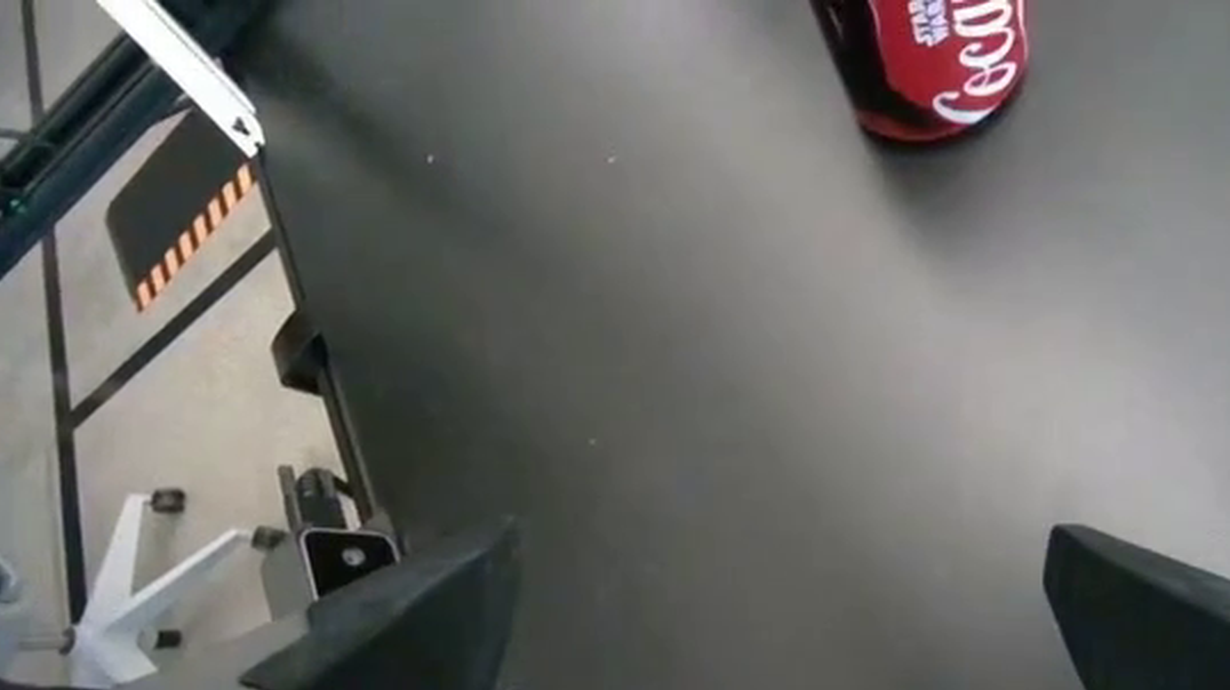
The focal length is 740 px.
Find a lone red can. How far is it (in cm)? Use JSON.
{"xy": [931, 65], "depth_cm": 23.1}
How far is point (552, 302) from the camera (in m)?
0.326
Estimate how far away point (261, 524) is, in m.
1.583
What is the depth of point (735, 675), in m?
0.250
